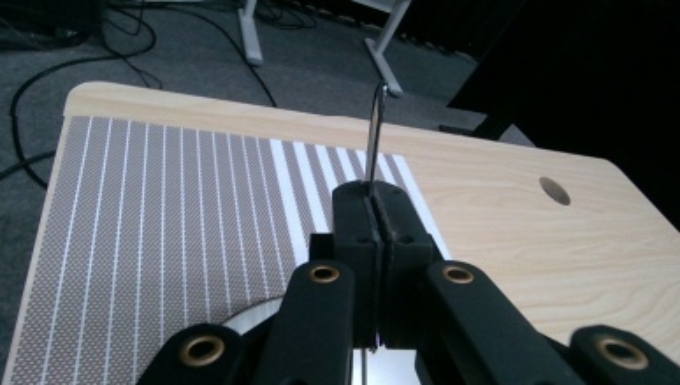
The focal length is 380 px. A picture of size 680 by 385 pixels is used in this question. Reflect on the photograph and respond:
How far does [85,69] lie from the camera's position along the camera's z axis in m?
1.21

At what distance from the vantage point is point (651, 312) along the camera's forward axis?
0.43 metres

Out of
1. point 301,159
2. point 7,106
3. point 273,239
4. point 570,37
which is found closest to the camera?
point 273,239

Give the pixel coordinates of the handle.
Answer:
(376,132)

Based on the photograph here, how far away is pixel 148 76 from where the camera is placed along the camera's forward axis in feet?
4.31

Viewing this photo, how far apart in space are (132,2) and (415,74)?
146.1 cm

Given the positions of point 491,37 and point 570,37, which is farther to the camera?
point 491,37

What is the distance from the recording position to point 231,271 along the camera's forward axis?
252 millimetres

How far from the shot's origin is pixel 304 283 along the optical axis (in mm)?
68

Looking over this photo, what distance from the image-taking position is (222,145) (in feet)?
1.05

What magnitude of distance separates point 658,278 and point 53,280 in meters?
0.62

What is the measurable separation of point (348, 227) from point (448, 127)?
76.85 inches

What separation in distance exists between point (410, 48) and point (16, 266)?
2275 mm

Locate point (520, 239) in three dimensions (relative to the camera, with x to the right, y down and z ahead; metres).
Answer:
(0.193, 0.051, 0.410)

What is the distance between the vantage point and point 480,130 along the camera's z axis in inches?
70.68

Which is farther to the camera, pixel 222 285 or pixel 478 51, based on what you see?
pixel 478 51

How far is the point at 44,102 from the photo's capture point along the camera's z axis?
1.07m

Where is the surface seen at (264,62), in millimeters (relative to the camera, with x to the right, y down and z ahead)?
(-336, -577, 1676)
